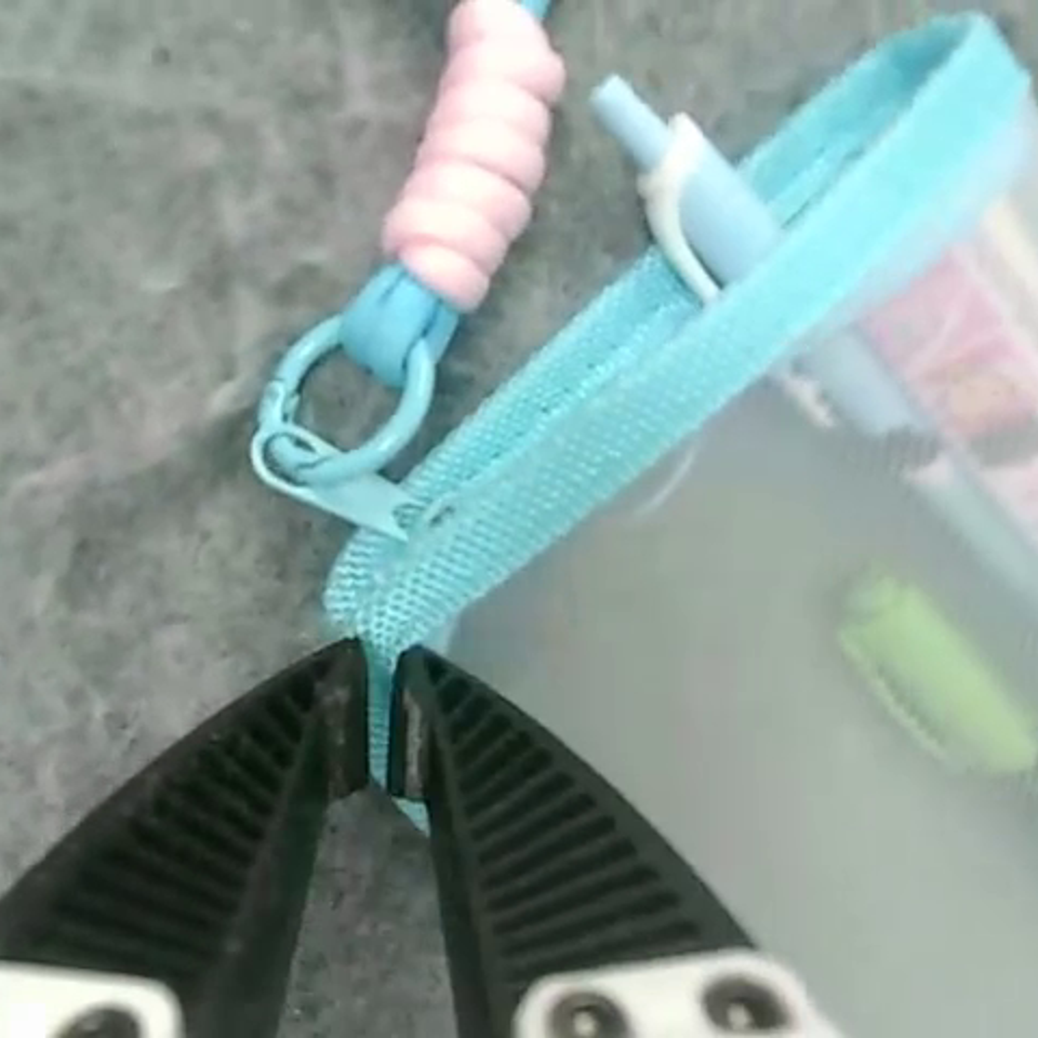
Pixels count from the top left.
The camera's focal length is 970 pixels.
Between the light blue pen and the green marker, the object deeper in the scene is the green marker.
Edge to edge, the green marker spans 0.017 m.
